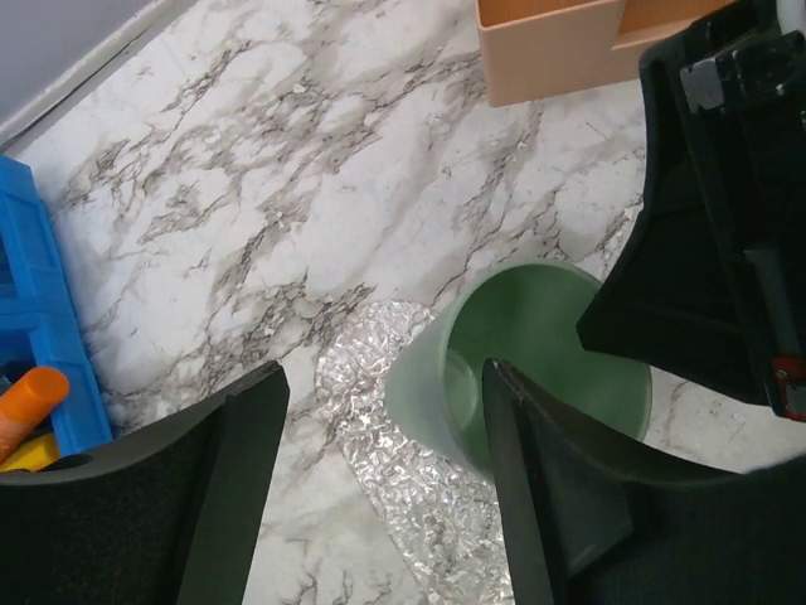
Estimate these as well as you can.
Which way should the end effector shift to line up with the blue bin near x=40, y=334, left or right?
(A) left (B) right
(A)
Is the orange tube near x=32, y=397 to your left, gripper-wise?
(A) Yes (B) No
(A)
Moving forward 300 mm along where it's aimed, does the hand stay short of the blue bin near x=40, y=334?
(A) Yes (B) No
(B)
